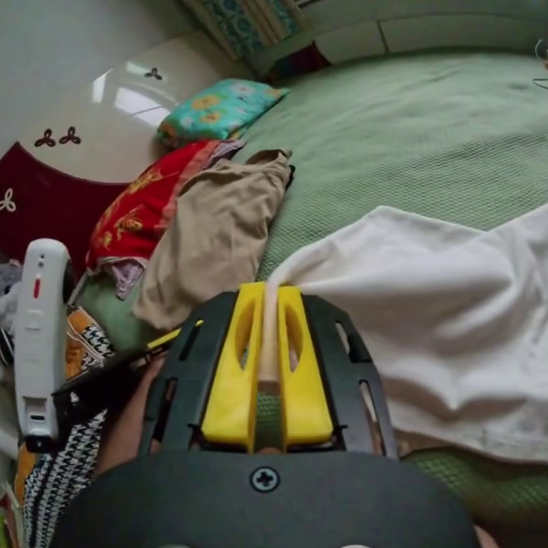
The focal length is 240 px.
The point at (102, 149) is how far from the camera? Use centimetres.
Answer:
About 75.6 centimetres from the camera.
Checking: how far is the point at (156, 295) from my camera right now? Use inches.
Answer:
Around 14.9 inches.
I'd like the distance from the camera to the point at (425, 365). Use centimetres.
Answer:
I'd say 19.0 centimetres.
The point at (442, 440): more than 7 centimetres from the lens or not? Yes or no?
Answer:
yes
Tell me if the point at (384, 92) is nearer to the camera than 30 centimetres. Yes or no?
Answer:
no
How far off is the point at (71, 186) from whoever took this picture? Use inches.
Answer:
Approximately 26.8 inches.
